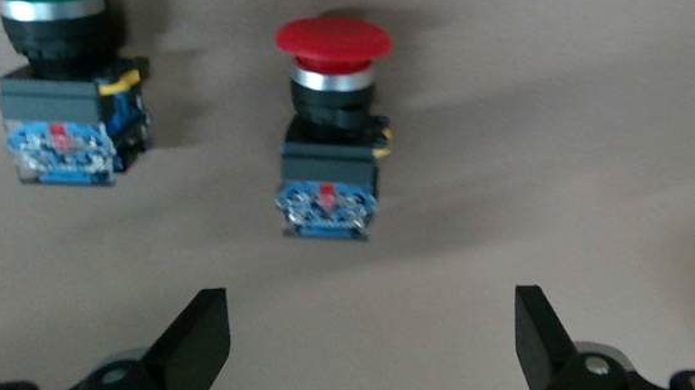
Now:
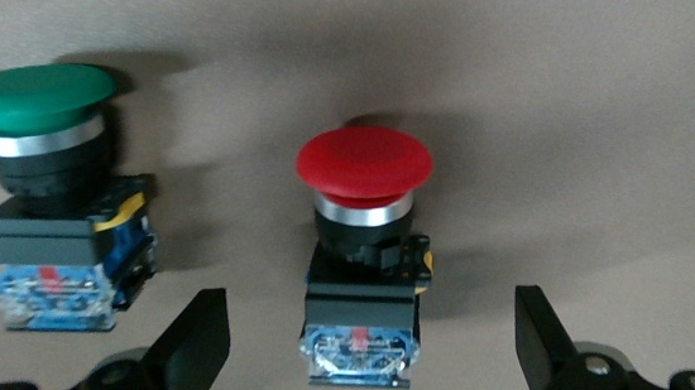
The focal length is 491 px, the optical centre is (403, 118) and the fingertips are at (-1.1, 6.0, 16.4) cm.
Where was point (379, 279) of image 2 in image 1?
[344, 140]
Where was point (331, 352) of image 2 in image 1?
[302, 207]
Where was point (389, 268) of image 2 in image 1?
[353, 130]
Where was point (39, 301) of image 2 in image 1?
[50, 156]
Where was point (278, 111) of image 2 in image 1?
[260, 4]
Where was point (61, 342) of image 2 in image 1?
[69, 196]
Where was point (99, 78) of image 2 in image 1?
out of view
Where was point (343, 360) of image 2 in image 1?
[312, 214]
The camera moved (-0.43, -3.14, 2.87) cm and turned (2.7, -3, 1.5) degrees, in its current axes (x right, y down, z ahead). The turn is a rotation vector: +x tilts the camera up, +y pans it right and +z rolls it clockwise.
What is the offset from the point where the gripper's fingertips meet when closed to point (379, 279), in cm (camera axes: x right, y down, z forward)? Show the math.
Same point in image 1: (344, 140)
Lens distortion: small
With the camera's turn undone = (344, 140) rotated by (-2.7, 3, -1.5) degrees = (371, 164)
Shift in y = 164 − 279 = -115 px
Pixels from centre = 164 − 118 = 46 px
Depth = (focal length × move down − pixels from centre × move ahead) ÷ shift = (491 × (-3.14) − 46 × 2.87) ÷ (-115) = (-1541.74 − 132.02) ÷ (-115) = -1673.76 ÷ (-115) = 14.6 cm
Right of the camera = (x − centre x) × depth ÷ focal length = (379 − 403) × 14.6 ÷ 491 = -0.7 cm
Down from the camera = (y − centre y) × depth ÷ focal length = (279 − 118) × 14.6 ÷ 491 = 4.8 cm
From the fingertips = (right, down, depth) − fingertips = (-0.7, 4.8, 14.6) − (-1.1, 6.0, 16.4) = (0.4, -1.2, -1.8) cm
Between the fingers? maybe
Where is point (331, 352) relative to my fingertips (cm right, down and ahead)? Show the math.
Same point in image 1: (302, 207)
Lens distortion: small
With the camera's turn undone = (302, 207) rotated by (-2.7, 3, -1.5) degrees = (330, 232)
Shift in y = 232 − 352 = -120 px
Pixels from centre = 232 − 118 = 114 px
Depth = (focal length × move down − pixels from centre × move ahead) ÷ shift = (491 × (-3.14) − 114 × 2.87) ÷ (-120) = (-1541.74 − 327.18) ÷ (-120) = -1868.92 ÷ (-120) = 15.6 cm
Right of the camera = (x − centre x) × depth ÷ focal length = (331 − 403) × 15.6 ÷ 491 = -2.3 cm
Down from the camera = (y − centre y) × depth ÷ focal length = (352 − 118) × 15.6 ÷ 491 = 7.4 cm
From the fingertips = (right, down, depth) − fingertips = (-2.3, 7.4, 15.6) − (-1.1, 6.0, 16.4) = (-1.2, 1.4, -0.8) cm
Between the fingers? maybe
